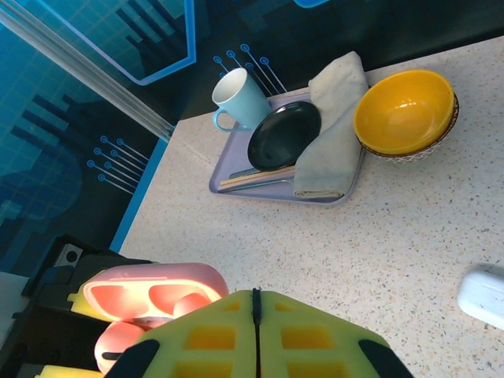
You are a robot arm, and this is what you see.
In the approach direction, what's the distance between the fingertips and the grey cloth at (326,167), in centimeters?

34.5cm

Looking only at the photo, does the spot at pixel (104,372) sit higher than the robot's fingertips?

no

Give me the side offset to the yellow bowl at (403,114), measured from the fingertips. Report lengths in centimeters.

right 19.3cm

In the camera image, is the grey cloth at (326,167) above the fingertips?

yes

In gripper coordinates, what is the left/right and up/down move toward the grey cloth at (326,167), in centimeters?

right 10.2cm, down 9.2cm

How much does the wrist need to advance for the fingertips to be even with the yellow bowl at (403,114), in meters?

0.335m

